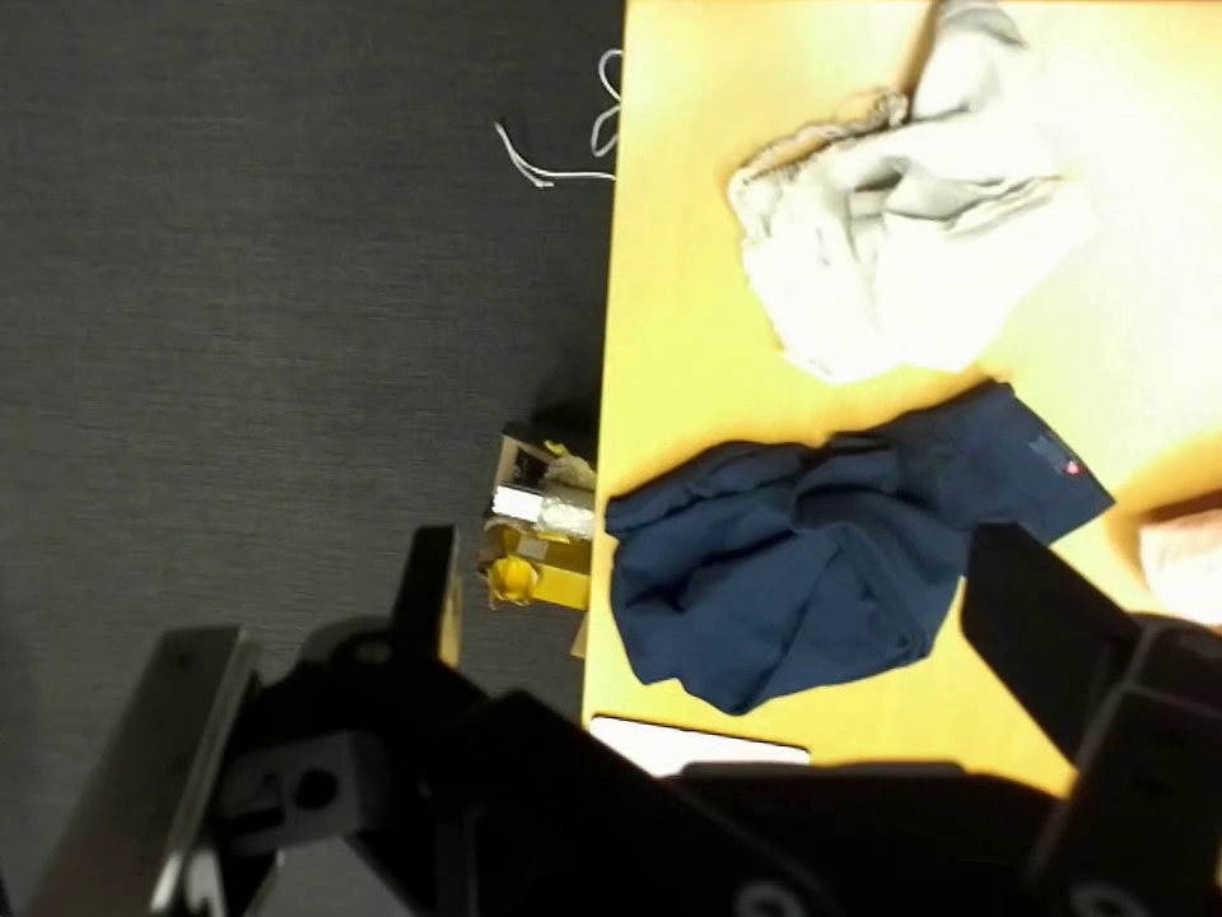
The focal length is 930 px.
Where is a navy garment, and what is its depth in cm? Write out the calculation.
Pixel: (817, 547)
Edge pixels: (614, 614), (1090, 474)
Size in pixels = √((1090 - 614)² + (614 - 474)²) = 496 px
Physical size ≈ 37.7 cm
Depth = focal length × physical size / size in pixels = 930 × 37.7 / 496 = 70.7 cm
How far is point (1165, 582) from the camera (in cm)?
70.1
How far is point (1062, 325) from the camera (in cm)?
67.2
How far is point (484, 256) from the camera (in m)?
1.497
